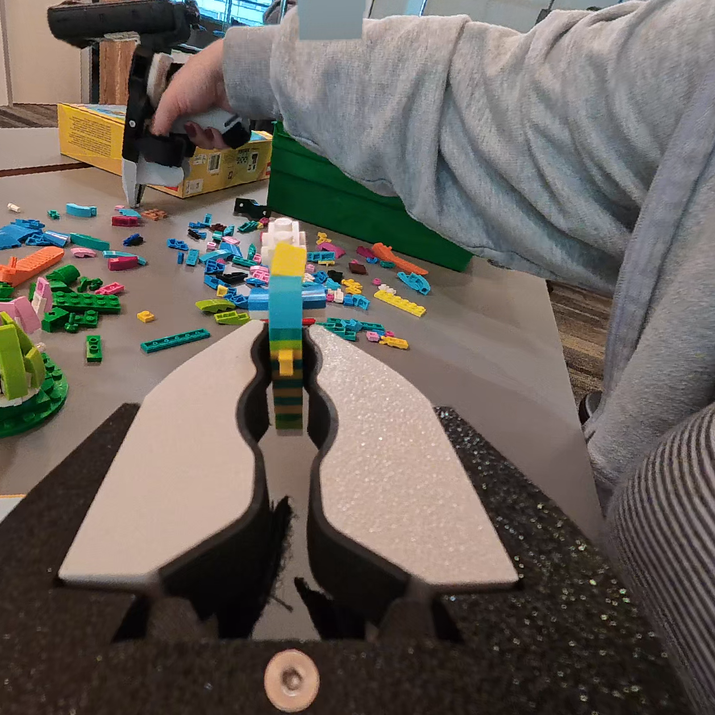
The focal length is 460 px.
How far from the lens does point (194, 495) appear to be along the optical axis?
0.07 m

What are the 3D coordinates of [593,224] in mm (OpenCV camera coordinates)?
(151, -88, 336)

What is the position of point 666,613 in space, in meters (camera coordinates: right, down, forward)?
(0.113, 0.097, 0.194)

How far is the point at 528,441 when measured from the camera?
31.7 cm

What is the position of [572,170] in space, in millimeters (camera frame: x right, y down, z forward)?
(134, -122, 329)

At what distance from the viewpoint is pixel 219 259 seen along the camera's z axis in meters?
0.41

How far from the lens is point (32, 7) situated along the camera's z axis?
3.50 m

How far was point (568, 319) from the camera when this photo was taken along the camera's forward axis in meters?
2.98

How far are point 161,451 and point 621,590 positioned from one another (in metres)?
0.07

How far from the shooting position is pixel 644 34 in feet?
0.94

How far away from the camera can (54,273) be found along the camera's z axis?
0.947ft

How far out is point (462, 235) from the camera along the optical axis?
15.70 inches

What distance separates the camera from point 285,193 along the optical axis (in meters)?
0.58
